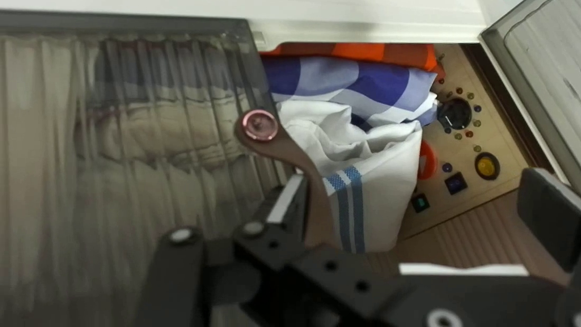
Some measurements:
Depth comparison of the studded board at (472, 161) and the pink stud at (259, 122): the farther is the studded board.
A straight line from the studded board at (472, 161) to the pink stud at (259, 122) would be 8 in long.
